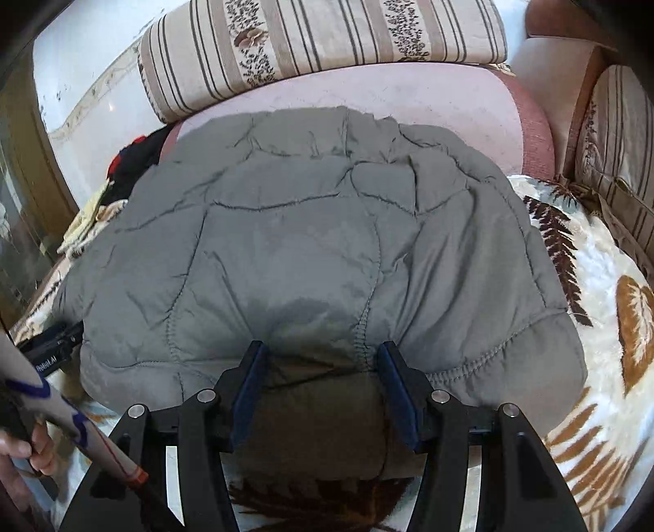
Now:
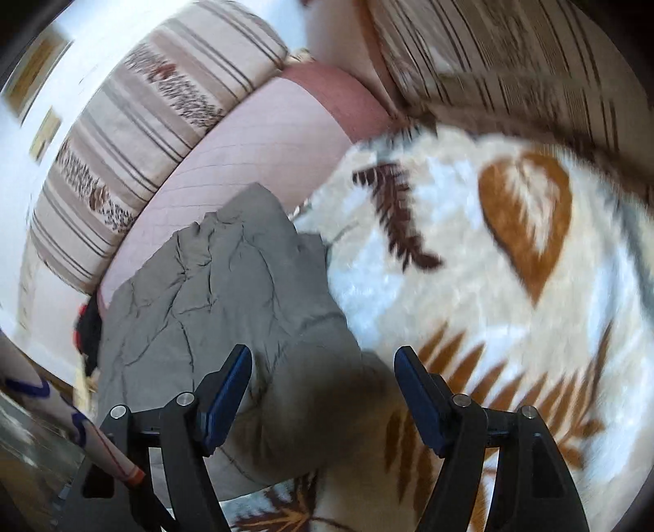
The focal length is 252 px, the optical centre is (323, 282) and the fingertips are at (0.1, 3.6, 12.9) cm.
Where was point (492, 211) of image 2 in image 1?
[621, 311]
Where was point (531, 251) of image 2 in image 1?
[633, 358]
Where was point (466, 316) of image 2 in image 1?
[594, 377]
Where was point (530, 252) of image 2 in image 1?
[632, 358]
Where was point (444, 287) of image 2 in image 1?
[590, 345]
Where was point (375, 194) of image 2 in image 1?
[543, 227]
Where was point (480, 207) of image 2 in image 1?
[615, 302]
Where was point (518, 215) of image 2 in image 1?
[634, 327]
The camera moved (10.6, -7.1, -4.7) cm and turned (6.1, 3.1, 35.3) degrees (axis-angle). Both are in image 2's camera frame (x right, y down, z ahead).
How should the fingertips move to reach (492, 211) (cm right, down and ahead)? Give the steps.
Match in image 1: (621, 311)
Lens distortion: too large to triangulate
Depth by eye ≈ 17.0 cm
Right of the camera ≈ 14.2 cm
Down from the camera ≈ -5.9 cm
Offset = (right, down, depth) - fingertips = (14.2, -5.9, 17.0) - (0.1, 3.6, 12.9) = (14.1, -9.5, 4.1) cm
Between the fingers? no
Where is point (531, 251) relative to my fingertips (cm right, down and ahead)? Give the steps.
Match in image 1: (633, 358)
Lens distortion: too large to triangulate
Depth by eye ≈ 13.5 cm
Right of the camera ≈ 15.2 cm
Down from the camera ≈ -2.2 cm
Offset = (right, down, depth) - fingertips = (15.2, -2.2, 13.5) - (0.1, 3.6, 12.9) = (15.1, -5.8, 0.6) cm
Between the fingers? no
